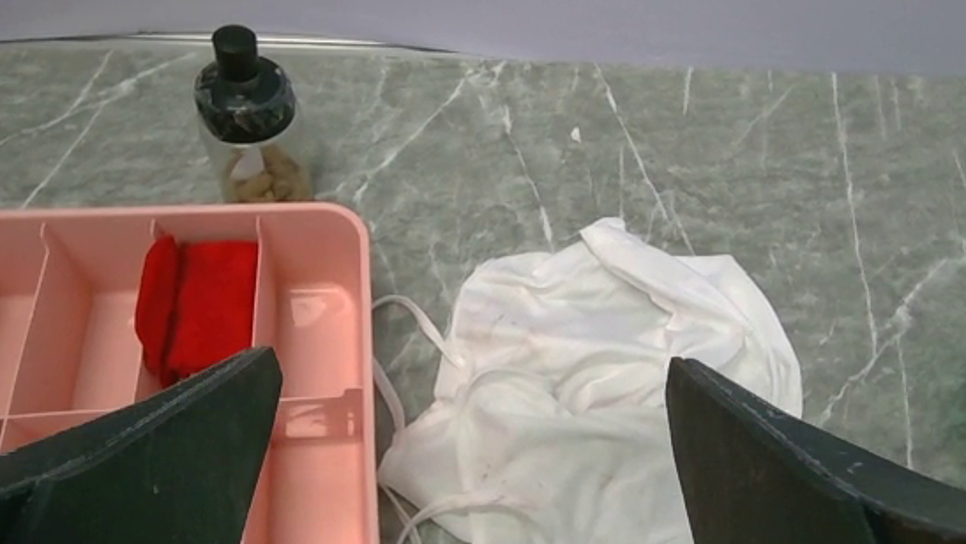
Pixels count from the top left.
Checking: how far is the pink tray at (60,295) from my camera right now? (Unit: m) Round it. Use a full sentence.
Measured from the camera, the pink tray is 0.40 meters away.
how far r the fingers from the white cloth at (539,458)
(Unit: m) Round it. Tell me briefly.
The white cloth sits 0.27 meters from the gripper's fingertips.
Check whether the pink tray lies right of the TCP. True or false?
false
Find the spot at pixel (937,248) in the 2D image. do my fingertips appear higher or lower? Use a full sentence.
In the 2D image, the fingertips appear lower than the spot at pixel (937,248).
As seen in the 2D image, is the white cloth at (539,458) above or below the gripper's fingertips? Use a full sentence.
The white cloth at (539,458) appears below the gripper's fingertips in the 2D image.
